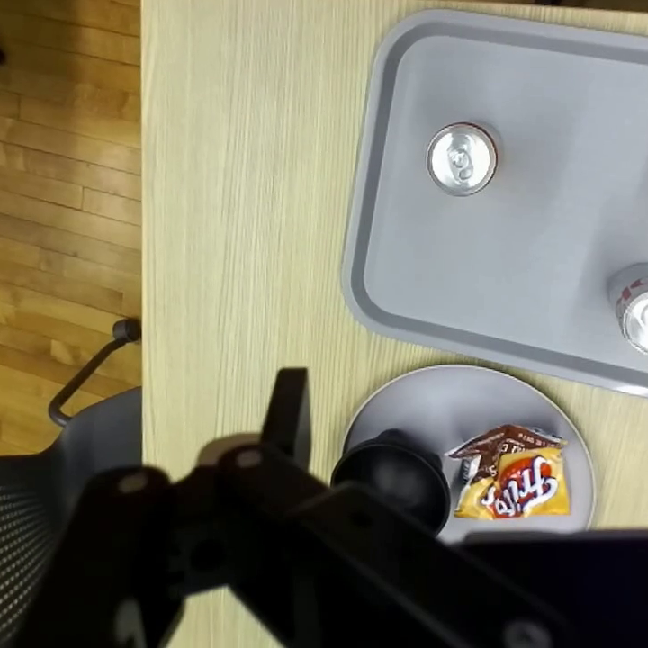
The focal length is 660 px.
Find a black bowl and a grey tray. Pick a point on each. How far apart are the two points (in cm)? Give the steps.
Black bowl: at (387, 464), depth: about 69.5 cm
Grey tray: at (479, 271), depth: about 63.4 cm
Difference across the image: about 21.8 cm
Depth difference = 69.5 - 63.4 = 6.1 cm
Total distance = sqrt(difference across the image^2 + depth difference^2) = sqrt(21.8^2 + 6.1^2) = 22.6 cm
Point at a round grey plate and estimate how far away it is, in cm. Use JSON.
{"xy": [447, 401], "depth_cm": 67.8}
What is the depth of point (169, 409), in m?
0.770
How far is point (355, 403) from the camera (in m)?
0.708
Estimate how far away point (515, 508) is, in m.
0.663
